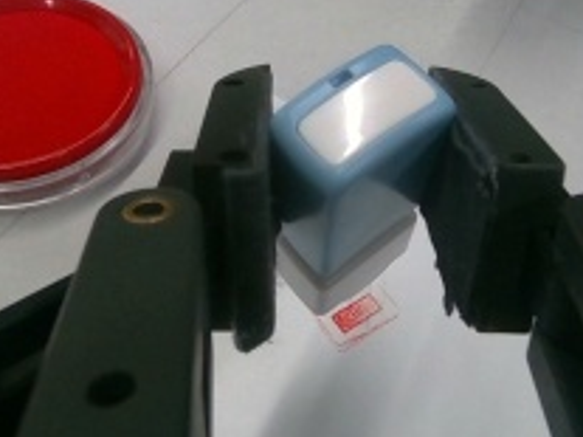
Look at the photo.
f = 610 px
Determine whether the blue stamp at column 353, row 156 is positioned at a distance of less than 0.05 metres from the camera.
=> no
